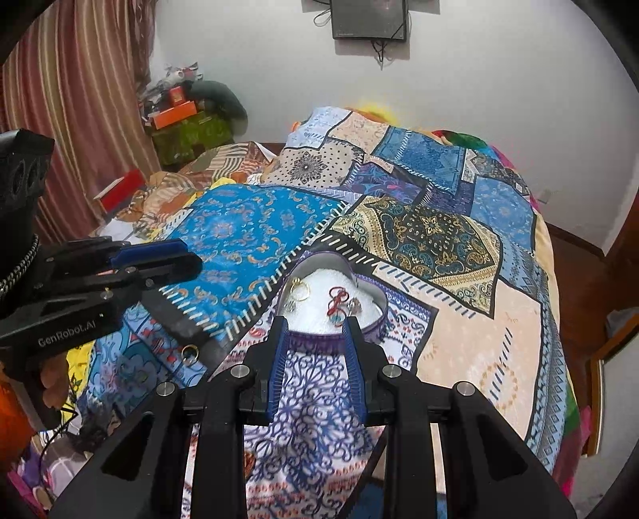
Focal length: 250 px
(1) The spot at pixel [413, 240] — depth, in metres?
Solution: 0.296 metres
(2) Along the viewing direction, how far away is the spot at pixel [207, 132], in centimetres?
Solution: 135.8 centimetres
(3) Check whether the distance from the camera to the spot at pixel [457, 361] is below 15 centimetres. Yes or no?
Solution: No
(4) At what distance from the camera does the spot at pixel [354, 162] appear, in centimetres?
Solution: 58.5 centimetres
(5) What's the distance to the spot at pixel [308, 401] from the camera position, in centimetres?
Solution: 17.0 centimetres
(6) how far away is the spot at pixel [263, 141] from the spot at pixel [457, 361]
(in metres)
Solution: 1.792 metres
